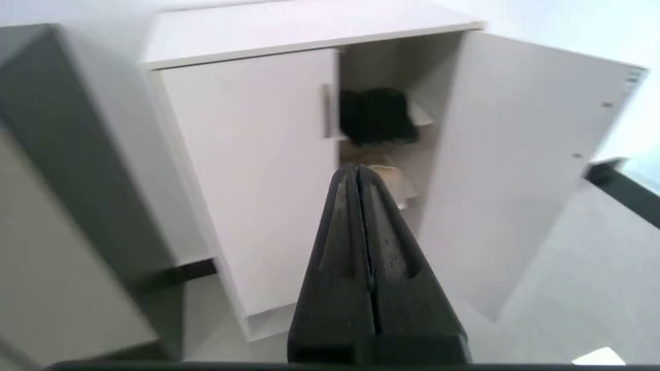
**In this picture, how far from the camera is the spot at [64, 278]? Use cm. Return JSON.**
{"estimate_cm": 57.7}

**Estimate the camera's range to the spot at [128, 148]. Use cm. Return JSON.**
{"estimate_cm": 73.6}

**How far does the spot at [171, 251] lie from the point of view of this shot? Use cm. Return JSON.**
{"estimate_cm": 94.6}

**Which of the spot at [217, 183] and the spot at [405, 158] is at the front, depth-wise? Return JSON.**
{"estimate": "spot at [217, 183]"}

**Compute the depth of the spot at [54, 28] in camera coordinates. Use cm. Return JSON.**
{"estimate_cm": 56.8}

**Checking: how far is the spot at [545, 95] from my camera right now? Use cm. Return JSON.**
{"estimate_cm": 49.8}

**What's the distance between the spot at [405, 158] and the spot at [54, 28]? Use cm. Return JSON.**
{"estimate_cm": 72.9}

